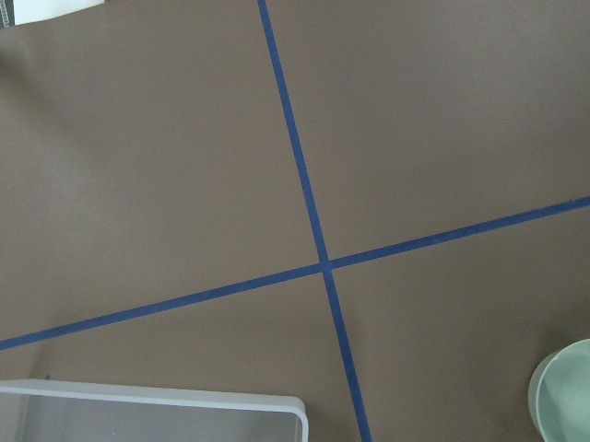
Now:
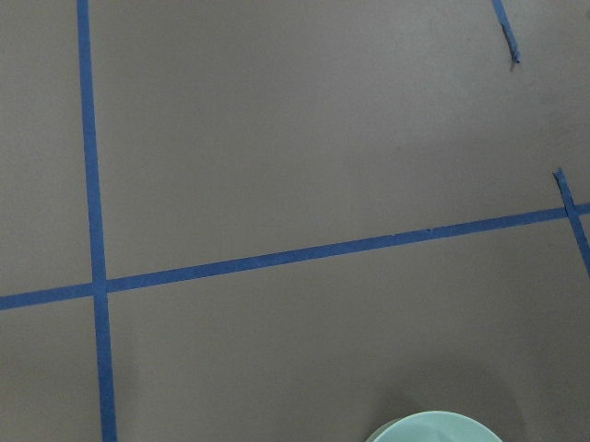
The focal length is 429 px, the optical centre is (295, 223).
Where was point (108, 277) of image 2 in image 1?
[329, 258]
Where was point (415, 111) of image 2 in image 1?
[548, 106]
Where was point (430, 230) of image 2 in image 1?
[572, 203]
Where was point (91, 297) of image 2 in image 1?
[321, 273]
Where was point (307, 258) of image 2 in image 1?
[474, 233]
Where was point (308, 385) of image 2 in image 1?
[487, 327]
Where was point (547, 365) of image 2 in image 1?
out of view
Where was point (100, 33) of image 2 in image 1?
[290, 78]
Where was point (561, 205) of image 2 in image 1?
out of view
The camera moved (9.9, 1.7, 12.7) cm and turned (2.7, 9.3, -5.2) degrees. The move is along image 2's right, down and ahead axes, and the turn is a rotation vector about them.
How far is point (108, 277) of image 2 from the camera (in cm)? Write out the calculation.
Match in image 1: (329, 258)
Lens distortion: small
Without the rotation = (329, 258) rotated by (-2.7, -9.3, 5.2) degrees = (255, 278)
Shift in x = 255 - 108 = 147 px
Pixels from centre = 255 - 295 = -40 px
Depth = (focal length * move right - pixels from centre * move ahead) / shift = (429 * 9.9 - (-40) * 12.7) / 147 = (4247.1 - (-508)) / 147 = 4755.1 / 147 = 32.3 cm
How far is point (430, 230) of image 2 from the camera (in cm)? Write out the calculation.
Match in image 1: (572, 203)
Lens distortion: small
Without the rotation = (572, 203) rotated by (-2.7, -9.3, 5.2) degrees = (482, 244)
Shift in x = 482 - 430 = 52 px
Pixels from centre = 482 - 295 = 187 px
Depth = (focal length * move right - pixels from centre * move ahead) / shift = (429 * 9.9 - 187 * 12.7) / 52 = (4247.1 - 2374.9) / 52 = 1872.2 / 52 = 36.0 cm
